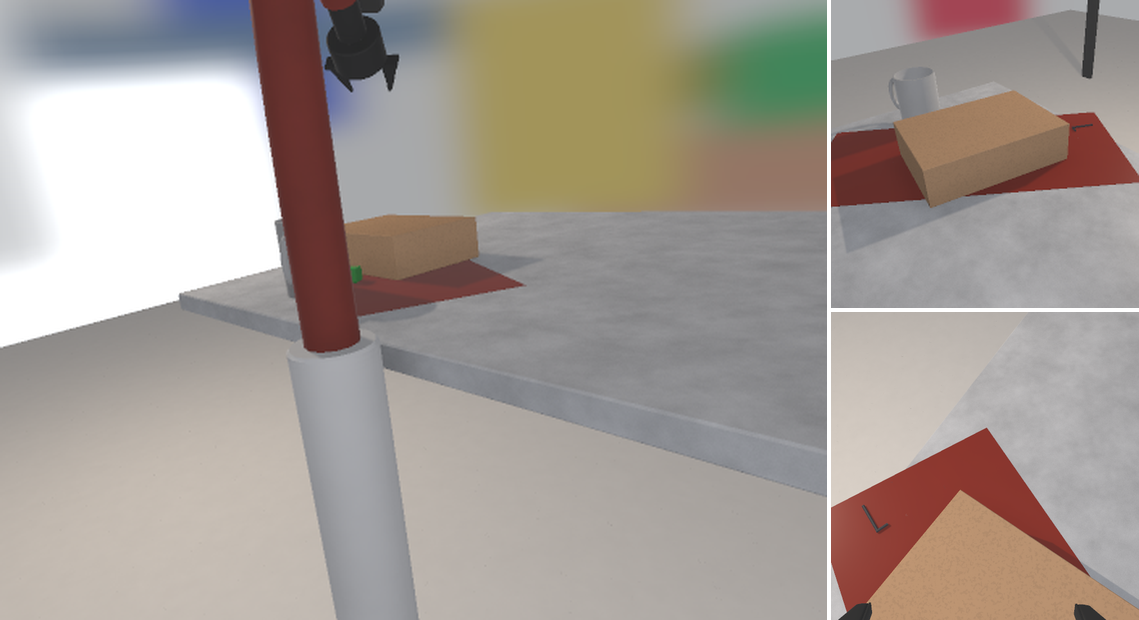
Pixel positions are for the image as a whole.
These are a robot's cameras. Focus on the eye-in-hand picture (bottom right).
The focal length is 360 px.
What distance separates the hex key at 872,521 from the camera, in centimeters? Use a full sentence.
The depth of the hex key at 872,521 is 43.1 centimeters.
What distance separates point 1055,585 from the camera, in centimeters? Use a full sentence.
The depth of point 1055,585 is 31.6 centimeters.
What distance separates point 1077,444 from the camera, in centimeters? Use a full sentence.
The depth of point 1077,444 is 46.0 centimeters.
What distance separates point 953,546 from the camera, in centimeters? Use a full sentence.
The depth of point 953,546 is 34.1 centimeters.
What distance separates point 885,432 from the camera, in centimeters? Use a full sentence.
The depth of point 885,432 is 162.2 centimeters.
